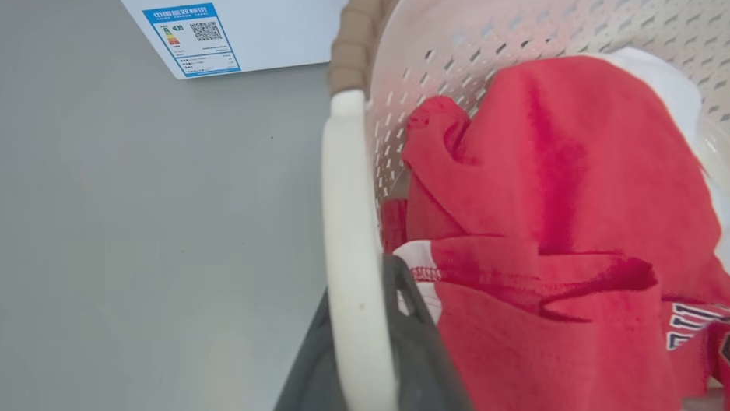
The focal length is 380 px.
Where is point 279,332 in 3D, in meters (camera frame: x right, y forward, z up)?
(-0.091, 0.398, -0.134)

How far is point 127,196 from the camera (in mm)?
437

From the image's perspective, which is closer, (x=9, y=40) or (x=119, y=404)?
(x=119, y=404)

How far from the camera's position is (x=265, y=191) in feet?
1.453

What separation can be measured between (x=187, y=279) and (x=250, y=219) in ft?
0.301

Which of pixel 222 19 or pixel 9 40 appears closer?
pixel 222 19

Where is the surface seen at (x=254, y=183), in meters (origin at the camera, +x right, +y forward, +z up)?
(-0.130, 0.445, 0.026)

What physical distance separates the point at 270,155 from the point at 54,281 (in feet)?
0.885

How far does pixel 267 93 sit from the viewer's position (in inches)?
18.50

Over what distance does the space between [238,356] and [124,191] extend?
23.0cm

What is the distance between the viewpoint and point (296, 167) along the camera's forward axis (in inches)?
17.68

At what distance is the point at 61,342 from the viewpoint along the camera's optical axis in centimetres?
39.0

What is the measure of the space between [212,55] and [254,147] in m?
0.109

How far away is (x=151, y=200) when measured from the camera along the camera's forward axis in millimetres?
437

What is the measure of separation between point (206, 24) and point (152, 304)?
0.296 meters

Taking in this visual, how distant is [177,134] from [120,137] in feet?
0.226

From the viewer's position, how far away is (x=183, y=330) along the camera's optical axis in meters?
0.398

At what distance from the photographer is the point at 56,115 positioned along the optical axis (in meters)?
0.460

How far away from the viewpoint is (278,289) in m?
0.412

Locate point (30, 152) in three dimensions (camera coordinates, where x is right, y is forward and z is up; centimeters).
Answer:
(-39.8, 44.7, 6.3)
